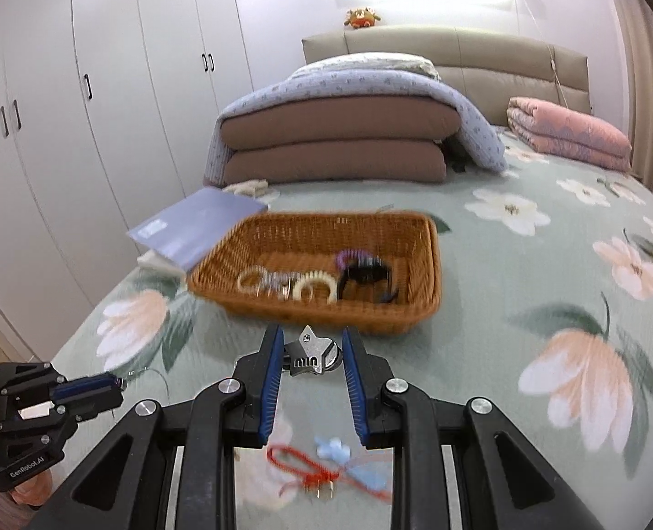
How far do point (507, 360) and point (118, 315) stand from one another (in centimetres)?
55.2

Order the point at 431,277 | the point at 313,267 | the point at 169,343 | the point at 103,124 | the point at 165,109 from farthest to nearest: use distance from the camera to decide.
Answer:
the point at 165,109
the point at 103,124
the point at 313,267
the point at 169,343
the point at 431,277

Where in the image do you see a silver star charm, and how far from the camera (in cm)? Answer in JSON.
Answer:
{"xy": [314, 354], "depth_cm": 11.9}

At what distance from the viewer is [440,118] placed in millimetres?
560

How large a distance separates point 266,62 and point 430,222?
202.6cm

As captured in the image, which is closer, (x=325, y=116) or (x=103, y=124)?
(x=325, y=116)

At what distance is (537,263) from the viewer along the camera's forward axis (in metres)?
0.344

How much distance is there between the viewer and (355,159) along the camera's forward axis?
0.648 metres

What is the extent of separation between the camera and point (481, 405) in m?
0.066

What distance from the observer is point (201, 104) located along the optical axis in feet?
4.419

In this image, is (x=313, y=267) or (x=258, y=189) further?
(x=258, y=189)

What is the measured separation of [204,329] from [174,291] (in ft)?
0.401

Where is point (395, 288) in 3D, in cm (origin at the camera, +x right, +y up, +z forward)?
(8.5, -2.9, 33.7)

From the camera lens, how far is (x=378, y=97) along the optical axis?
579 millimetres

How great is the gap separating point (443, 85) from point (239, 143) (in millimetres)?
560

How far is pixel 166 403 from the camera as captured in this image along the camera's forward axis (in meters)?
0.243

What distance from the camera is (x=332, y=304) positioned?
0.841ft

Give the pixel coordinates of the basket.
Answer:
(323, 268)

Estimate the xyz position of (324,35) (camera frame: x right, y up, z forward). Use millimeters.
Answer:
(11, 1423, 1312)
